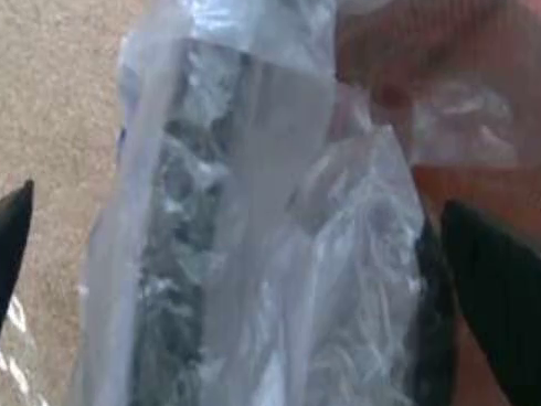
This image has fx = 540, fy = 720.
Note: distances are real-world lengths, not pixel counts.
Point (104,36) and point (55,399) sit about 16 cm from each other.
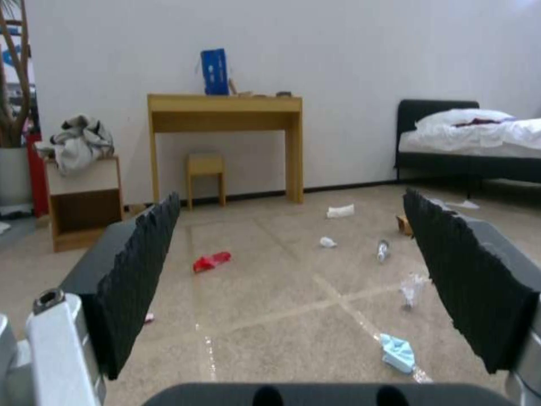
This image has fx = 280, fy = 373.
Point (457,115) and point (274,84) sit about 212 cm from each other.
